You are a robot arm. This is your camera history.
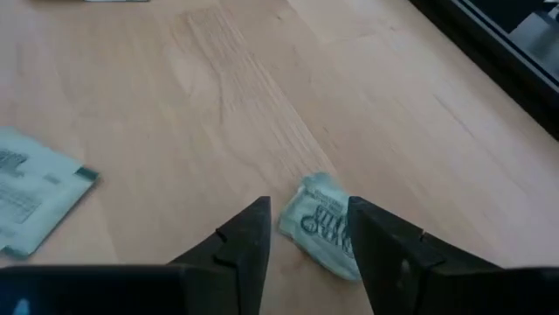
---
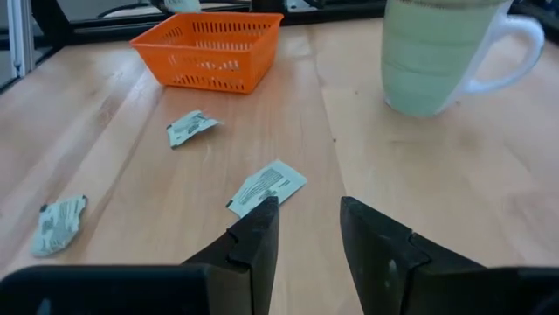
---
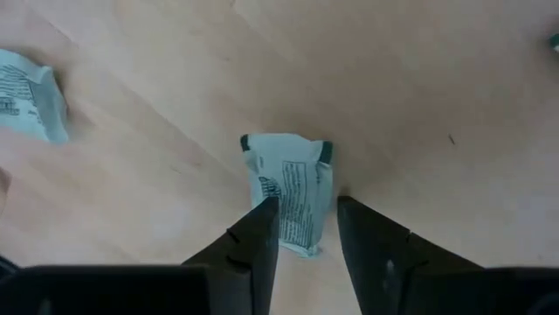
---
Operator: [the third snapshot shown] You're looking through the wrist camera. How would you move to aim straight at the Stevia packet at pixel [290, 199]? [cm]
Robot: 0.7 cm left and 0.8 cm up.
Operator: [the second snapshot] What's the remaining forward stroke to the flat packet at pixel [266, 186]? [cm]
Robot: Approximately 10.3 cm.
